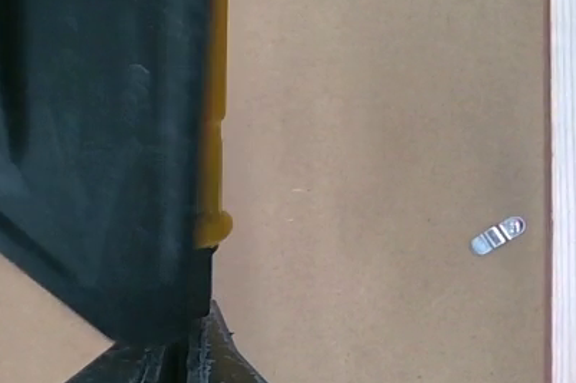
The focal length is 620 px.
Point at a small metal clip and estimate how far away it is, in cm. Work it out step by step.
Pixel: (490, 240)
Opposite edges: (473, 249), (523, 221)
Size in pixels = sqrt((523 - 473)^2 + (249 - 221)^2) = 57 px
Physical size: about 2.3 cm
Depth = focal length * physical size / size in pixels = 620 * 2.3 / 57 = 25.0 cm
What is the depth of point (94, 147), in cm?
7.5
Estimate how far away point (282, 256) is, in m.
0.299
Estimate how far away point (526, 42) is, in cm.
26.7
